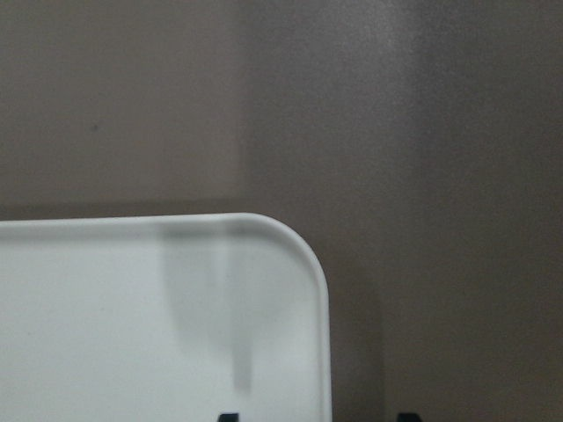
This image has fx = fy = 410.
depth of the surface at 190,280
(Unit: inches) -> 7.3 in
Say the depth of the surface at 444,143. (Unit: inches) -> 6.4 in
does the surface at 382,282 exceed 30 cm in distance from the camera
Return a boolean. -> false
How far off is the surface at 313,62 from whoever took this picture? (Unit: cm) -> 17.5 cm
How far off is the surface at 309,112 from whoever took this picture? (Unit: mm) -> 175 mm
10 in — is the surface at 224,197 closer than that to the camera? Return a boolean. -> true
